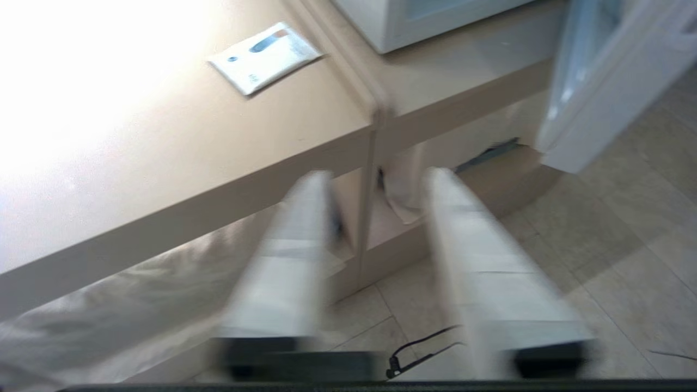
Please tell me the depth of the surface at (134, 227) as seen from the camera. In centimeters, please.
The distance between the lens and the surface at (134, 227) is 38.0 centimeters.

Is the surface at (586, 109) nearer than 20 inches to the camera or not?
Yes.

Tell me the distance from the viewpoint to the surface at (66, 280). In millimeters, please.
Along the camera's viewing axis, the surface at (66, 280) is 403 millimeters out.

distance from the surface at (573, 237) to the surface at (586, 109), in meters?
The straight-line distance between the surface at (573, 237) and the surface at (586, 109) is 1.239 meters.

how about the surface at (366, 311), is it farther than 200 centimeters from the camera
No.

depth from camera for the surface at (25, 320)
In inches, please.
The surface at (25, 320) lies at roughly 25.1 inches from the camera.

